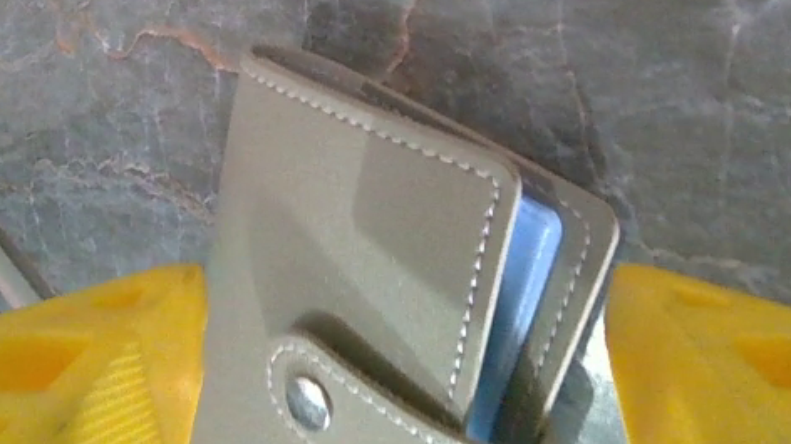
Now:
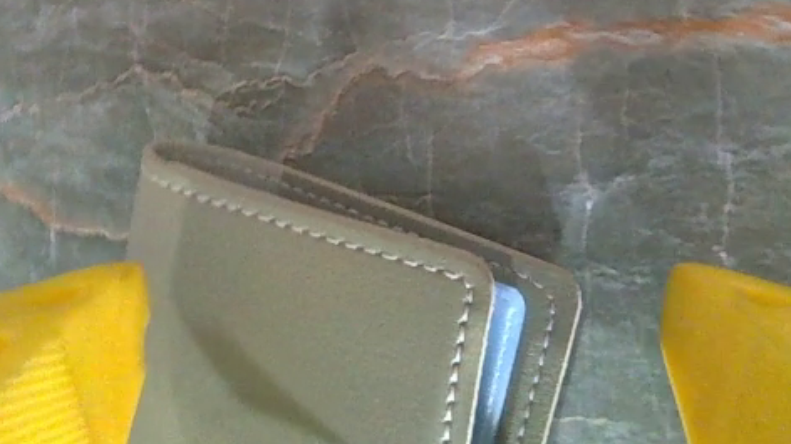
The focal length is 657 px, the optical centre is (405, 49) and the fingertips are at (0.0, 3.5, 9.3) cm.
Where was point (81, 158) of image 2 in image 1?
[240, 4]
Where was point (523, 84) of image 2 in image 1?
out of view
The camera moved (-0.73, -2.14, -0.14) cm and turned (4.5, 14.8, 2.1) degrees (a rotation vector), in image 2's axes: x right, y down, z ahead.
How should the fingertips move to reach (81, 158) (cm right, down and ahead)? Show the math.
Match in image 1: (240, 4)
Lens distortion: small
Corrected for the turn = (240, 4) rotated by (-4.5, -14.8, -2.1) degrees = (42, 64)
Disparity in y = 64 - 158 = -94 px
Pixels from centre = 64 - 49 = 15 px
Depth = (focal length * move down - pixels from centre * move ahead) / disparity = (657 * (-2.14) - 15 * (-0.14)) / (-94) = (-1405.98 - (-2.1)) / (-94) = -1403.88 / (-94) = 14.9 cm
Right of the camera = (x - centre x) * depth / focal length = (81 - 405) * 14.9 / 657 = -7.3 cm
Down from the camera = (y - centre y) * depth / focal length = (158 - 49) * 14.9 / 657 = 2.5 cm
Offset = (right, down, depth) - fingertips = (-7.3, 2.5, 14.9) - (0.0, 3.5, 9.3) = (-7.3, -1.0, 5.6) cm
Would closing now pinch that exact spot? no
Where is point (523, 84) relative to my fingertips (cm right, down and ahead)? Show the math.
Match in image 1: out of view, so can't triangulate
Depth by eye ≈ 11.0 cm
Right of the camera = (x - centre x) * depth / focal length = (523 - 405) * 11.0 / 657 = 2.0 cm
Down from the camera = (y - centre y) * depth / focal length = (84 - 49) * 11.0 / 657 = 0.6 cm
Offset = (right, down, depth) - fingertips = (2.0, 0.6, 11.0) - (0.0, 3.5, 9.3) = (2.0, -2.9, 1.7) cm
Would closing now pinch that exact spot? no
